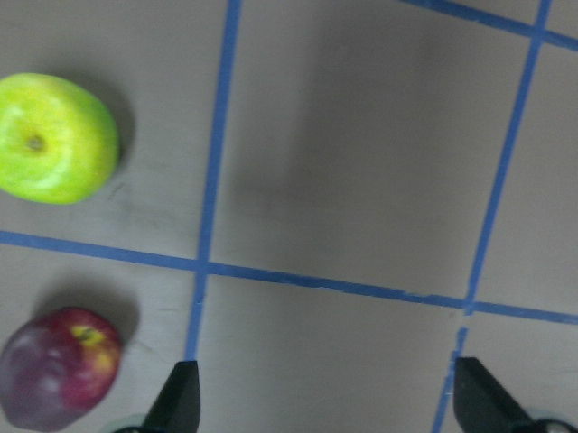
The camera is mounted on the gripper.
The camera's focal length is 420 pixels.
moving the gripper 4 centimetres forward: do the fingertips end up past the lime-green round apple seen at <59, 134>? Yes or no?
no
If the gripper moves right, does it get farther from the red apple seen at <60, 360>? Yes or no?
yes
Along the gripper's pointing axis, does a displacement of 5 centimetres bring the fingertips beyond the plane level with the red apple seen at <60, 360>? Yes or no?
no
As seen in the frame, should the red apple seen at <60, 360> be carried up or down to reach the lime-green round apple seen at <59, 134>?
up
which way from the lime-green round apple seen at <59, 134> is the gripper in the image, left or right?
right
